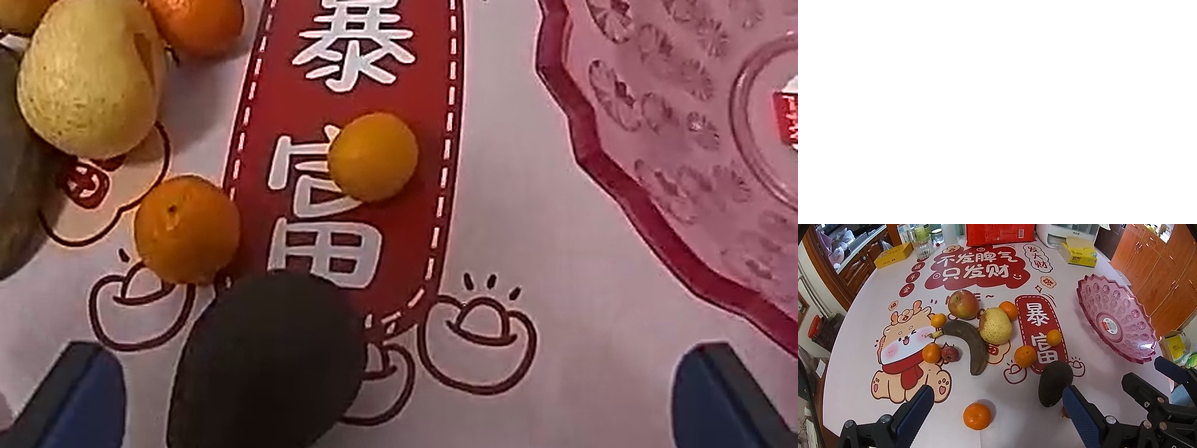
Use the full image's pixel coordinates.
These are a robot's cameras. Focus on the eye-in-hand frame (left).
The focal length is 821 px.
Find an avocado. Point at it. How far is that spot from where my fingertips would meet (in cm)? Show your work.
Where the fingertips would meet: pixel (404, 354), depth ≈ 12.9 cm
Avocado: pixel (260, 381), depth ≈ 23.8 cm
Forward = object depth − fingertip depth = 23.8 − 12.9 = 10.9 cm
Right of the fingertips ≈ -4.3 cm
Down from the fingertips ≈ 4.0 cm
Straight-line distance = √(forward² + right² + down²) = √(10.9² + (-4.3)² + 4.0²) = 12.4 cm
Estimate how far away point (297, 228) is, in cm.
32.2
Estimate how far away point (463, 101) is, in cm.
34.9
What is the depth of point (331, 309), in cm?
25.4
